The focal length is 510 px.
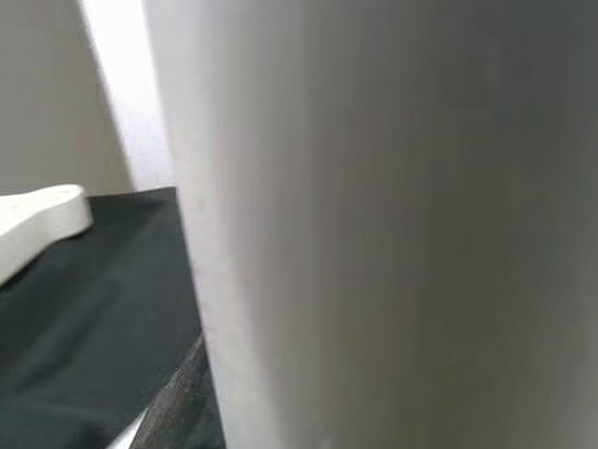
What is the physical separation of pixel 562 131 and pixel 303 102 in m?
0.022

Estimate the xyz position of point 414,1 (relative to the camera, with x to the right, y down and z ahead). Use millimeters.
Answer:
(9, -17, 39)

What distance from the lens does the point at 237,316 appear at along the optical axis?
0.055 meters

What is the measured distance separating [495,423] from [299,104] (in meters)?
0.038

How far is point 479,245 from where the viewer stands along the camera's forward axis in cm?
4.4

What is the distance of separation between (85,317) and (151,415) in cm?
34.9

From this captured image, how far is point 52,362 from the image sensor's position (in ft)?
1.091

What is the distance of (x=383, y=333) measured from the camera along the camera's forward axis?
0.048m

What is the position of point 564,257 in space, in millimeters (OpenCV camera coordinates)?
(24, 3, 45)

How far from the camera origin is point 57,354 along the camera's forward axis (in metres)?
0.341

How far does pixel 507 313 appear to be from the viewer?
46 mm

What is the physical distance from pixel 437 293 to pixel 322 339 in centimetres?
1.2

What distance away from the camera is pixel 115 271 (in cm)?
45.2

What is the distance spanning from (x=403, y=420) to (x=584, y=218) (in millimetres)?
27

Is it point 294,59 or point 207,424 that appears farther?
point 207,424

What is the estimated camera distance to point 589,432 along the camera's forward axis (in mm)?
54

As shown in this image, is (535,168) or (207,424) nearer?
(535,168)

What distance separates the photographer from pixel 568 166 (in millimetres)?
42

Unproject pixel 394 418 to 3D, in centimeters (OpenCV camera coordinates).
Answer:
(1.0, 2.0, 5.1)

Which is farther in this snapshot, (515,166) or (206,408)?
(206,408)

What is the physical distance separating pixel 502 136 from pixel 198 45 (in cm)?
2.8
